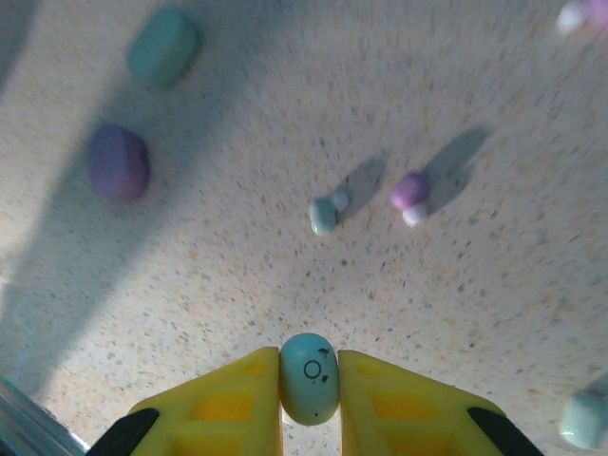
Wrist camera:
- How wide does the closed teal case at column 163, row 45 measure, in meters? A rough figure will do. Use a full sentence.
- The closed teal case at column 163, row 45 measures 0.04 m across.
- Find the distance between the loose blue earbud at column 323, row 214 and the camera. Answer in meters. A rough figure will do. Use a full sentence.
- The distance between the lens and the loose blue earbud at column 323, row 214 is 0.21 m.
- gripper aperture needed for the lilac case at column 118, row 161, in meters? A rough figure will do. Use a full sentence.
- The span of the lilac case at column 118, row 161 from edge to edge is 0.04 m.
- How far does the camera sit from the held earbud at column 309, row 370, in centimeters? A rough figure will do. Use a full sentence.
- Seen from the camera, the held earbud at column 309, row 370 lies at a depth of 8 cm.
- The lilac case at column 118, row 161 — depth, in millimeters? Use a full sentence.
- The lilac case at column 118, row 161 lies at roughly 267 mm from the camera.
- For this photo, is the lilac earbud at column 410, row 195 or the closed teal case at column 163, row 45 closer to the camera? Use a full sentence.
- Of the lilac earbud at column 410, row 195 and the closed teal case at column 163, row 45, the one in front from the camera's view is the lilac earbud.
